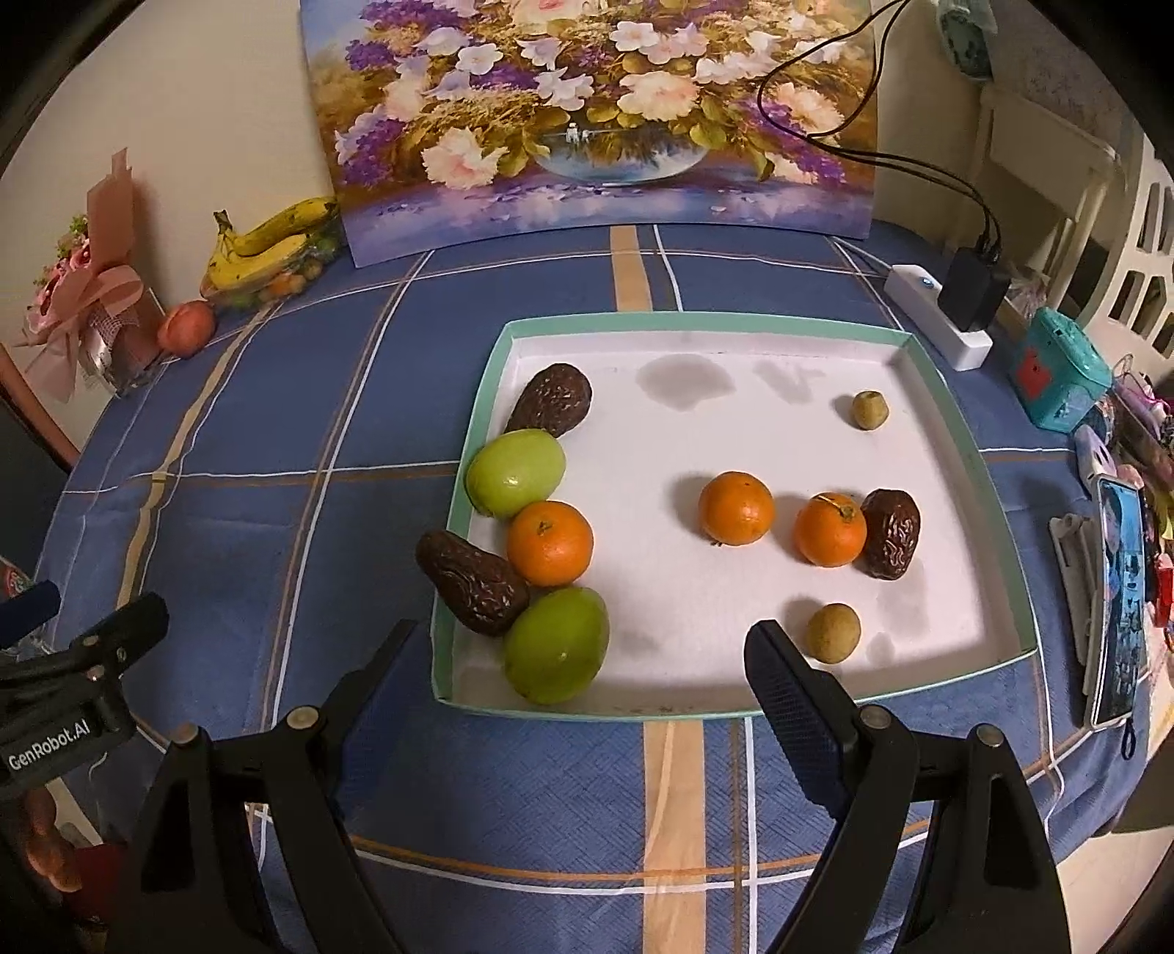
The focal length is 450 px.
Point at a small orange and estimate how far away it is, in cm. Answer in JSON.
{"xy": [548, 541], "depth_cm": 18.8}
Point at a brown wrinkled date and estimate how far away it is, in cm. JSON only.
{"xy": [890, 511], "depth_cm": 17.9}
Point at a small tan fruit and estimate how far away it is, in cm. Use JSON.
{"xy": [870, 412], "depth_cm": 22.5}
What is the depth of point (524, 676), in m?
0.161
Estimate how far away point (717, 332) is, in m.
0.271
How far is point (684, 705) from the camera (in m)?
0.176
